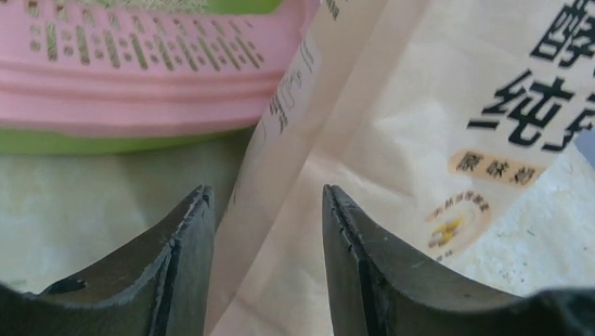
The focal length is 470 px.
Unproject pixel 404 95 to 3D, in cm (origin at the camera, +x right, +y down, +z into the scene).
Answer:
(3.3, -2.3, 14.7)

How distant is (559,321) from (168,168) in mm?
284

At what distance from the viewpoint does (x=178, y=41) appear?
23.6 centimetres

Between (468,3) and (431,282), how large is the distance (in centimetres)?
8.9

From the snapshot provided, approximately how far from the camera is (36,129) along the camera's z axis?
0.186m

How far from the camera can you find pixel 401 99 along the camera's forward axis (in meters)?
0.147

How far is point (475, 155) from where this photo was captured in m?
0.164

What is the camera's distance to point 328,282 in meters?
0.131

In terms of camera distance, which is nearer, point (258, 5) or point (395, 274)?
point (395, 274)

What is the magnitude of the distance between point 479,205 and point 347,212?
0.276 ft

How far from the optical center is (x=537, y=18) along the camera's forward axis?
13.6cm

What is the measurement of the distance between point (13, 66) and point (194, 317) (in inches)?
5.25

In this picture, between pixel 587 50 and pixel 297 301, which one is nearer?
pixel 587 50

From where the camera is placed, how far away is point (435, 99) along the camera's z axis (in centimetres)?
14.9

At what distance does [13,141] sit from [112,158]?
0.067 meters

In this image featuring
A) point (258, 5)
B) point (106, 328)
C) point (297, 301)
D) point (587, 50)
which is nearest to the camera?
point (106, 328)

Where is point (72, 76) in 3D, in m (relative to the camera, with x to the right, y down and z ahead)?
(-0.096, -0.039, 0.190)

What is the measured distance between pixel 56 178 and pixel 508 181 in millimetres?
227

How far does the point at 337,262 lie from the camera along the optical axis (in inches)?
4.49

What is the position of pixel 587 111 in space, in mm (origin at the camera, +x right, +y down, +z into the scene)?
(95, -19, 158)

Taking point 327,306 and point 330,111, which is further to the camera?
point 327,306

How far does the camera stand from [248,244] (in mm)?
201

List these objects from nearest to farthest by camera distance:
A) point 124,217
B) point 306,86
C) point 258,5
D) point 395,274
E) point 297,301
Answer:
point 395,274 < point 306,86 < point 297,301 < point 124,217 < point 258,5
